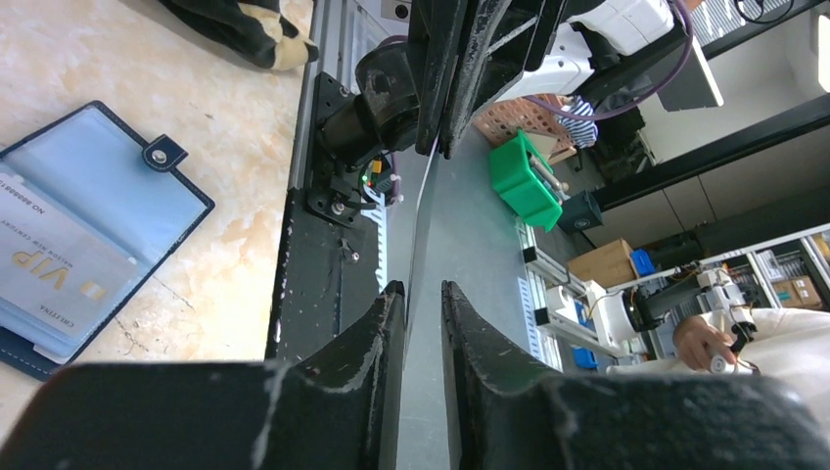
### Dragging the card holder @ (102, 206) to the right in the image: away from the centre or toward the centre?
Toward the centre.

### Is the horizontal gap from the thin card @ (65, 273) to the left edge bigger than half the image width?
No.

